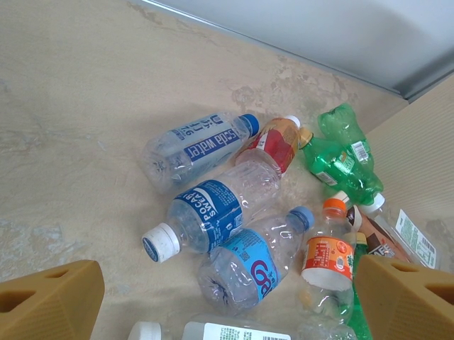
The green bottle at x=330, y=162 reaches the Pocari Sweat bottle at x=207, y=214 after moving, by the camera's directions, 0.172 metres left, 0.050 metres down and 0.159 metres back.
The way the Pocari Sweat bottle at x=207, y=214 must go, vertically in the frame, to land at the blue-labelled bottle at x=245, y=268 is down.
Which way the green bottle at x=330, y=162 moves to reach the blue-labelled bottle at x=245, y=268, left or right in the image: left.
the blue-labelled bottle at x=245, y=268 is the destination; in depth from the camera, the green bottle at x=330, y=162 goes closer
